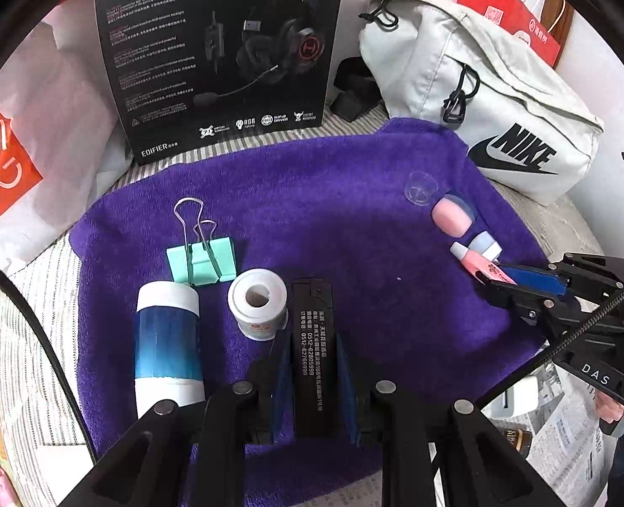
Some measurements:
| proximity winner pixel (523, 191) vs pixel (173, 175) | pixel (173, 175) |
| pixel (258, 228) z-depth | 179 millimetres |
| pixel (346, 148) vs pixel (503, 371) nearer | pixel (503, 371) |
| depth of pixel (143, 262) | 151 millimetres |
